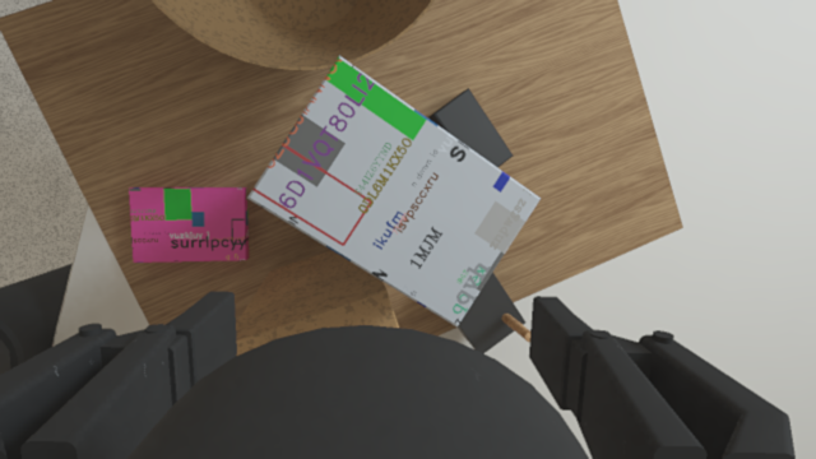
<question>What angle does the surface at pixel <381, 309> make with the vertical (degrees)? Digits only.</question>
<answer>90</answer>
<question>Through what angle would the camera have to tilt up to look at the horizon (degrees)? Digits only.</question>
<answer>79</answer>
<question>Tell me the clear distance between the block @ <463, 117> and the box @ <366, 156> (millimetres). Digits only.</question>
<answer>42</answer>
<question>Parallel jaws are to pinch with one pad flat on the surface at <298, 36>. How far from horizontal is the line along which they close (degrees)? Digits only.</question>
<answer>35</answer>
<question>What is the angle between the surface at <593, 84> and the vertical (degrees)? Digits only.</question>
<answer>90</answer>
